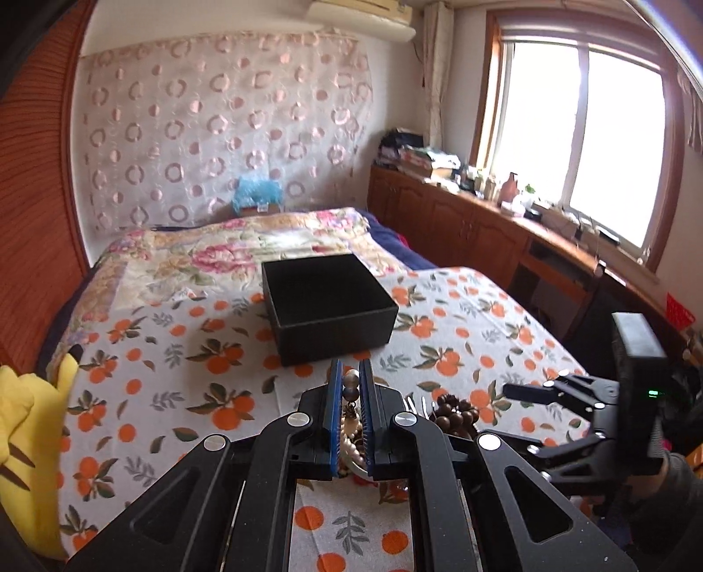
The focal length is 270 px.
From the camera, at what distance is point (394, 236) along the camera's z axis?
1.370 meters

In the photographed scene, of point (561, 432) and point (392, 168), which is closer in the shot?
point (561, 432)

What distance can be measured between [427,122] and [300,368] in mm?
2281

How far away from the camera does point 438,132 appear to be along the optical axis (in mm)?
1823

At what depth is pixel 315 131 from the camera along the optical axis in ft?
5.884

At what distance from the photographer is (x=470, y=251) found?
1.491m

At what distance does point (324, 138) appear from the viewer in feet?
6.057

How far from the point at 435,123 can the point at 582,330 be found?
1893 millimetres

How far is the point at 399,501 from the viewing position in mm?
170

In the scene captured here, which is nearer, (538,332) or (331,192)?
(538,332)

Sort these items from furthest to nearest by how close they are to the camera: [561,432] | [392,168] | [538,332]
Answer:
[392,168]
[538,332]
[561,432]

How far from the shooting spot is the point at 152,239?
1.036m

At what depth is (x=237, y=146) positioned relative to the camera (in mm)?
1629

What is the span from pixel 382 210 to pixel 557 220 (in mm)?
1413

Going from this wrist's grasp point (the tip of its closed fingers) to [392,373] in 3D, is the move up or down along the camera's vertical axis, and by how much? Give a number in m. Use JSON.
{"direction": "down", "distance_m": 0.045}

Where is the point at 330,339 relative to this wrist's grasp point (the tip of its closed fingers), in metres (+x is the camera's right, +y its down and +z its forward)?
(-0.020, 0.005, 0.138)

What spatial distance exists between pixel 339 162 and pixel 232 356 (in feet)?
6.886

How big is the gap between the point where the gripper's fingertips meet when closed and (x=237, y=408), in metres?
0.154

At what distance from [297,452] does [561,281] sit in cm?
139.5

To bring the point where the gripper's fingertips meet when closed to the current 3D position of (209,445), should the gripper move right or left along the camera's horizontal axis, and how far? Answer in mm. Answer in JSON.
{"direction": "left", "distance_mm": 37}

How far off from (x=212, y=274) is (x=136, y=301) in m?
0.307

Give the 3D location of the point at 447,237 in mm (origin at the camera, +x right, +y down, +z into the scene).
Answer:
(617, -397, 1624)

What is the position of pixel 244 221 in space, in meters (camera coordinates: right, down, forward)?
(-0.557, -0.408, 1.292)

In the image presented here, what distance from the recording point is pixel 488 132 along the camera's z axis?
1.569 m

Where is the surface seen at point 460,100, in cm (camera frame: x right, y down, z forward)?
(86.6, -157.7, 159.5)

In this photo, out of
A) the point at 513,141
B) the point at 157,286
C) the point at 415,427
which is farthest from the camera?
the point at 513,141

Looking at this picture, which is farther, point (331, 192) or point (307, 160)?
point (331, 192)
